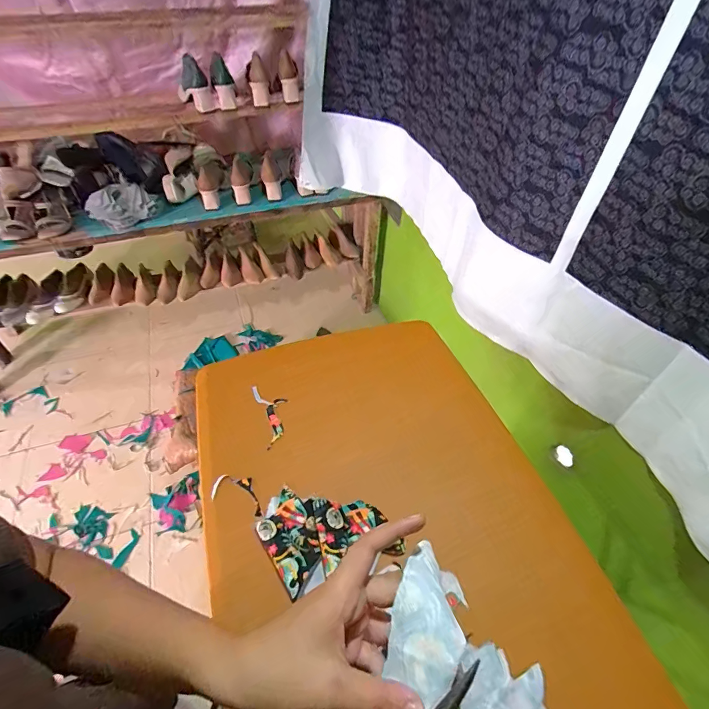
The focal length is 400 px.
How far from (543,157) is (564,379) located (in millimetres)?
422

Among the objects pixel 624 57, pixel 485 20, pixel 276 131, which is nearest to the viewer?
pixel 624 57

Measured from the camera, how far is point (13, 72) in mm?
1076

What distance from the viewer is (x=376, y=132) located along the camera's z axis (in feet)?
3.906

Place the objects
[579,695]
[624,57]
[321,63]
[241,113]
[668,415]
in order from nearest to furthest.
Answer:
[579,695]
[624,57]
[668,415]
[321,63]
[241,113]

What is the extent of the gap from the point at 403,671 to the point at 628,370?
666mm

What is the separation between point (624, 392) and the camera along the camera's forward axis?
28.06 inches

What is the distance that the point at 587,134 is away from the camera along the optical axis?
1.944ft

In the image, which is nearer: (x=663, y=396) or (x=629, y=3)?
(x=629, y=3)

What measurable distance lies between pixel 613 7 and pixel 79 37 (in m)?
1.244

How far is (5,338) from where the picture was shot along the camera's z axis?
1574 mm

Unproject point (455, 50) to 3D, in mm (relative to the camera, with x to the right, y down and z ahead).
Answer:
(222, -666, 869)

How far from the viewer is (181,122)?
3.885 ft

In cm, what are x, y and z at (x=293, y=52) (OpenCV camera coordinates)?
(-18.9, -93.3, 122.4)

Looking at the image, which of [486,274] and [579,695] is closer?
[579,695]

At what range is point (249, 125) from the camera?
1.359 m

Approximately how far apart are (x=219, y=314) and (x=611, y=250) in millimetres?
1470

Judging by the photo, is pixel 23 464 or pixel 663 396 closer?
pixel 663 396

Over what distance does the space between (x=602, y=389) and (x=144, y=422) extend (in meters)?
1.399

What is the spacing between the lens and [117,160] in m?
1.289

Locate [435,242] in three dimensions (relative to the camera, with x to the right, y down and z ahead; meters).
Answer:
(0.227, -0.313, 1.112)

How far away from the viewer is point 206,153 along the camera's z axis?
49.70 inches

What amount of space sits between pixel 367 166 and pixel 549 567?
119.1cm
